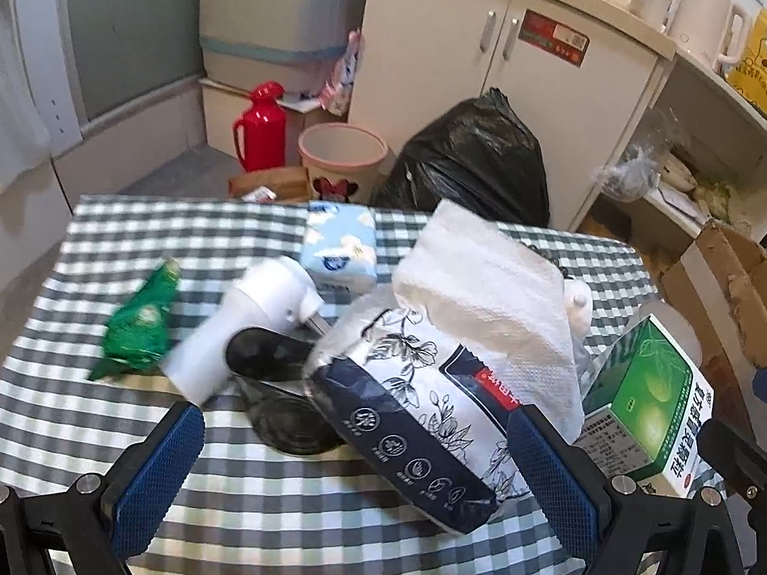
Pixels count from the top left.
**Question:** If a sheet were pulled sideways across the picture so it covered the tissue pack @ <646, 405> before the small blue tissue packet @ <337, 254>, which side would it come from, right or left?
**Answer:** right

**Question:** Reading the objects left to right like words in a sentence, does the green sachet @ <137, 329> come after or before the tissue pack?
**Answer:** before

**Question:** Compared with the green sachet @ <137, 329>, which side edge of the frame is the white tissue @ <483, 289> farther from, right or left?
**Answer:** left

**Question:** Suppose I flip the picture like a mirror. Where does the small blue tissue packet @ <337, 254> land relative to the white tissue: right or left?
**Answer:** right

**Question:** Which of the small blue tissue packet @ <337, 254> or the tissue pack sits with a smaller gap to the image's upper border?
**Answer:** the small blue tissue packet

